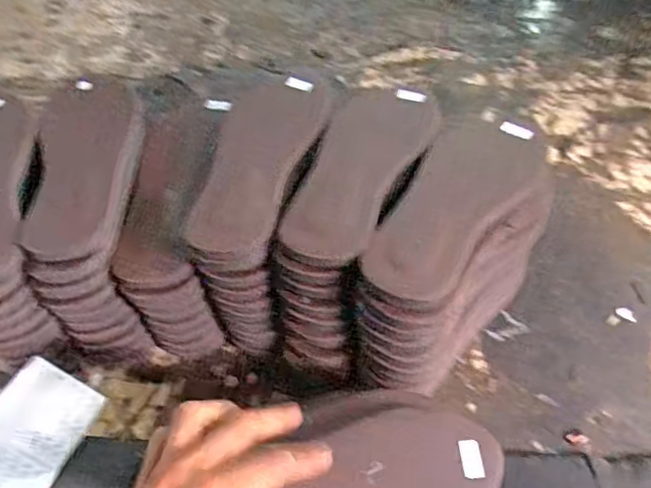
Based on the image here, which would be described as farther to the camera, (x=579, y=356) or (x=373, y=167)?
(x=579, y=356)

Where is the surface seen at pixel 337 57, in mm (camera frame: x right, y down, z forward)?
(16, -265, 819)

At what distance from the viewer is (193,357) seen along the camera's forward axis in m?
0.579

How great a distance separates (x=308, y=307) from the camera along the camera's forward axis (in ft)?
1.553

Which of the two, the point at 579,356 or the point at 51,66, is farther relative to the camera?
the point at 51,66

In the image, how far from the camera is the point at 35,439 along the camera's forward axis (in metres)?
0.506

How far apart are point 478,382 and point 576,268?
0.165 metres

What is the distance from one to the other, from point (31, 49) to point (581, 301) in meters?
0.841

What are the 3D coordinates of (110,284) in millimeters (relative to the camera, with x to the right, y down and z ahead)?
(-185, 35, 494)

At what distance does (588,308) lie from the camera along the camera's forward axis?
0.569 metres

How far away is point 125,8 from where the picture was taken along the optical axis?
36.04 inches

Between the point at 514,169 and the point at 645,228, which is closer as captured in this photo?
the point at 514,169

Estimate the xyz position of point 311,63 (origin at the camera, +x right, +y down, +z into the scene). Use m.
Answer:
(-0.019, -0.257, 0.821)

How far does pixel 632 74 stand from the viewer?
753mm

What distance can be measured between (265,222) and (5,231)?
8.67 inches

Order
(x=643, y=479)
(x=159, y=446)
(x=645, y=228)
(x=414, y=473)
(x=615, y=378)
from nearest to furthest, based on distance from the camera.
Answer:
(x=159, y=446), (x=414, y=473), (x=643, y=479), (x=615, y=378), (x=645, y=228)

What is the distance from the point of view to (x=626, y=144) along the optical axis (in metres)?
0.685

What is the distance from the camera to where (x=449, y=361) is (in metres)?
0.525

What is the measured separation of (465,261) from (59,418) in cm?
38.2

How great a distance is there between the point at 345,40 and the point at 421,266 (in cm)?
53.0

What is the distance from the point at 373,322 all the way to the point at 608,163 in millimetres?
396

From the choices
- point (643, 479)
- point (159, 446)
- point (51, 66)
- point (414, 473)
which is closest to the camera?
point (159, 446)

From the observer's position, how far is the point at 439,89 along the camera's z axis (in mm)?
741
